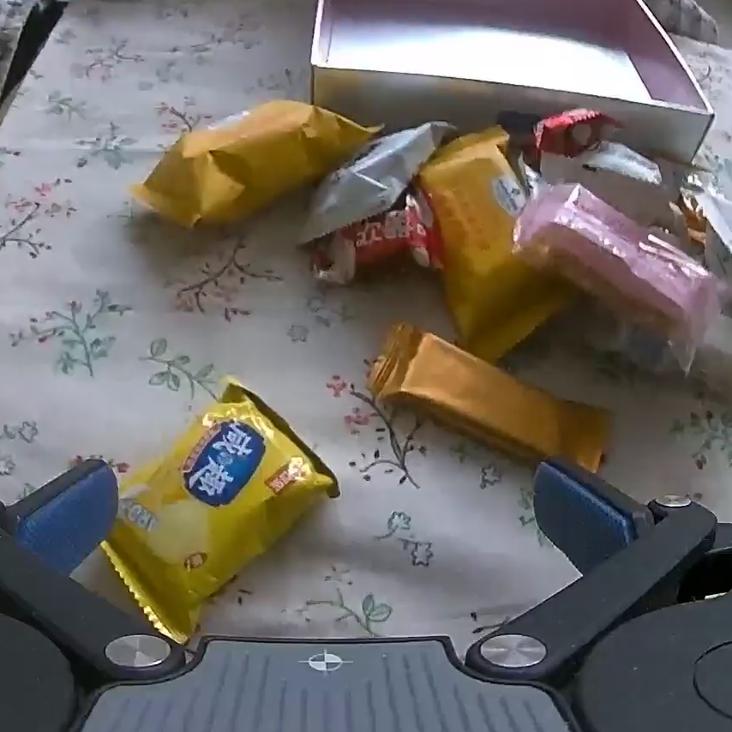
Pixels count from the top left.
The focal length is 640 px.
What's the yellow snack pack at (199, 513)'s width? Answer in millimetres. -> 48
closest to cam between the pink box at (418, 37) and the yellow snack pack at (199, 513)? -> yellow snack pack
